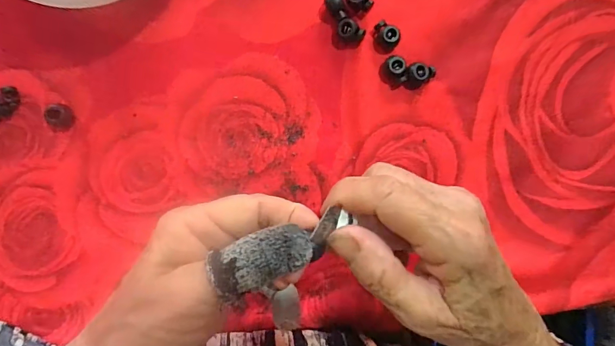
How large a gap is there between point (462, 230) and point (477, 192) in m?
0.12

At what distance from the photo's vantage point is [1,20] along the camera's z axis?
26.8 centimetres

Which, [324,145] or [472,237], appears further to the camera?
[324,145]

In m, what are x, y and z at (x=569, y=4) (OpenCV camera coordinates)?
(0.192, -0.124, 0.291)

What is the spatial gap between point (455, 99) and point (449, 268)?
152 mm

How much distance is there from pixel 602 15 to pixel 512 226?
0.17 metres

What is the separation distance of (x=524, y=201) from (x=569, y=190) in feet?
0.10

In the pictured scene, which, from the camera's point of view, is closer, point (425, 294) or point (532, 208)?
point (425, 294)

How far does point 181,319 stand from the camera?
17.3 centimetres

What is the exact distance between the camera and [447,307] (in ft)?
0.60

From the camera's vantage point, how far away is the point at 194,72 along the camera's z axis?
274 mm

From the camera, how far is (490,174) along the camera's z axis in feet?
0.93

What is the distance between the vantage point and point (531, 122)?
0.29m

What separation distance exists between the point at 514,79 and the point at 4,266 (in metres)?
0.36

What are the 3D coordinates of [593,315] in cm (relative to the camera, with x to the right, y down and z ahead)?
(40.4, 20.1, 56.4)

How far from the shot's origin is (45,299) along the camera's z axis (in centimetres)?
26.6

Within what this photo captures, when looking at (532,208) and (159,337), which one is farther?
(532,208)

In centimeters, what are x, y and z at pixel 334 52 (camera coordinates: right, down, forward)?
(1.9, -8.4, 28.1)

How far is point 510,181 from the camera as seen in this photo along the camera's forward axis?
0.936 feet

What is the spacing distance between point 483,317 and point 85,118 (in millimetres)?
263

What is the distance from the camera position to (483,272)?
0.17 metres
